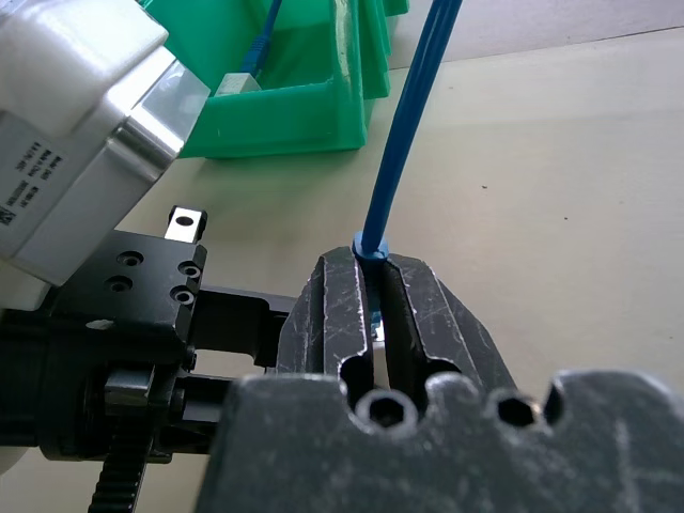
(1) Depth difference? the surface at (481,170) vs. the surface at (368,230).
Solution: 90 millimeters
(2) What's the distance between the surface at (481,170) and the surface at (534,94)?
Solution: 52 millimeters
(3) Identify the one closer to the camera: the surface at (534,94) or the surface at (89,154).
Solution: the surface at (89,154)
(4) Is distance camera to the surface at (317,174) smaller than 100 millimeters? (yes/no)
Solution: no
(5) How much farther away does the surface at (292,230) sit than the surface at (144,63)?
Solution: 125 millimeters
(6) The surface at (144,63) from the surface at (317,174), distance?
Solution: 146 millimeters
